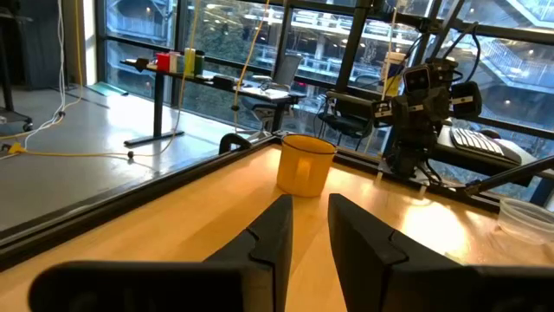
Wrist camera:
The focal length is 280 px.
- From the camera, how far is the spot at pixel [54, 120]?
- 2.90 m
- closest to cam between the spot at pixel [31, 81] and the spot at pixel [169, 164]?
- the spot at pixel [169, 164]
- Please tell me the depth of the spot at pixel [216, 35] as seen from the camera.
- 3.60 m
